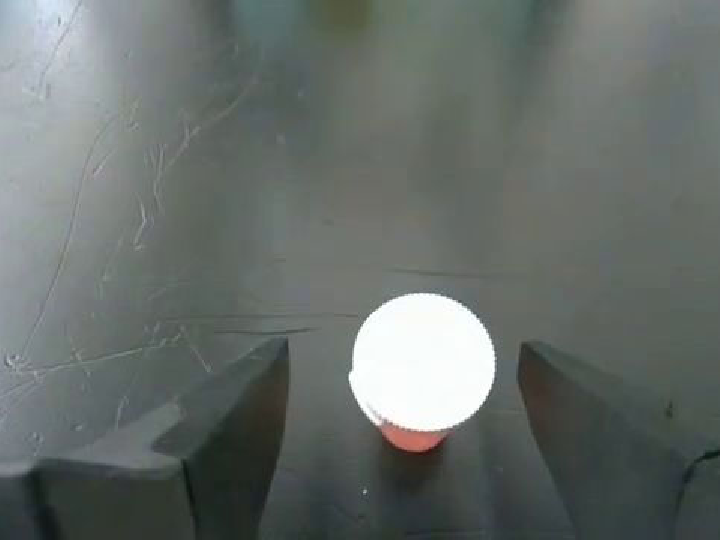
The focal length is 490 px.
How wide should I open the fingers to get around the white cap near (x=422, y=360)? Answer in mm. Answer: About 28 millimetres
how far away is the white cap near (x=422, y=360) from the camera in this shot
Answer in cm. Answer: About 9.2 centimetres
